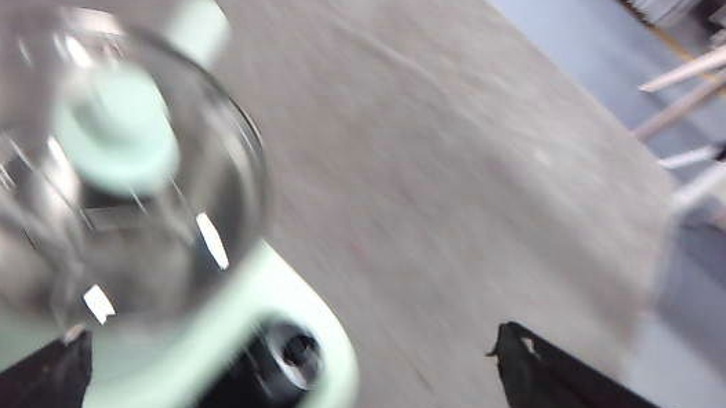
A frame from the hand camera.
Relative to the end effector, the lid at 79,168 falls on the left.
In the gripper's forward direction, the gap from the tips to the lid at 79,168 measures 13.3 centimetres.
